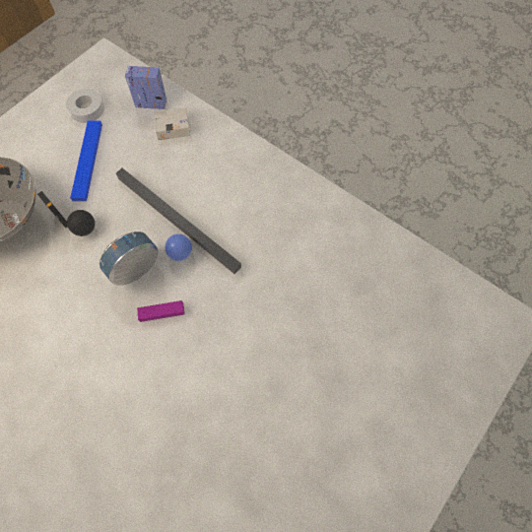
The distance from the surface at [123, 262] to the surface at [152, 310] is 9 cm.
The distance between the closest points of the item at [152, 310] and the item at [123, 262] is 4 cm.
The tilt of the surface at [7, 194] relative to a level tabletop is 47°.
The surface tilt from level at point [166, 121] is 0°.
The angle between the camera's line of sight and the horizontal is 67°.
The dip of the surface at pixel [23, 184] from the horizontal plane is 53°.
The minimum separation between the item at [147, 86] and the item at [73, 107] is 6 cm.
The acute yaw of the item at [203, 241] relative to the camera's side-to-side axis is 40°.
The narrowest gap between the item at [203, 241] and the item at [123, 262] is 6 cm.
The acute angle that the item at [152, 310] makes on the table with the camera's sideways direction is 11°.
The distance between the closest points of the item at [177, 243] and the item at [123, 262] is 1 cm.
